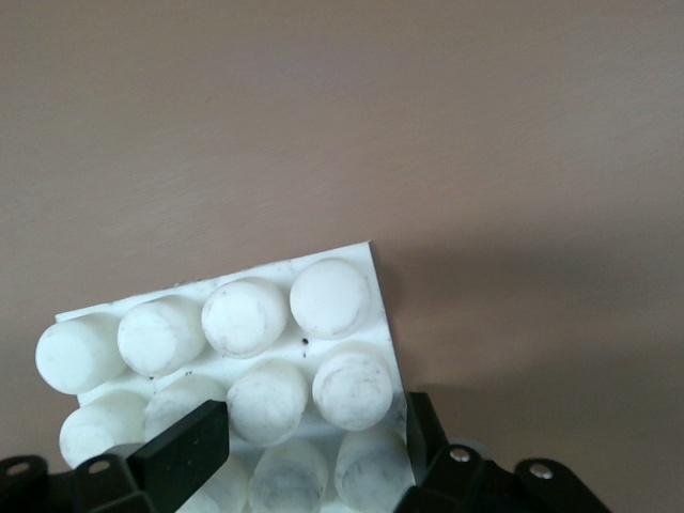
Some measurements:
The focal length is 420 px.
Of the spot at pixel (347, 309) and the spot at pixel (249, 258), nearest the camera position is the spot at pixel (347, 309).
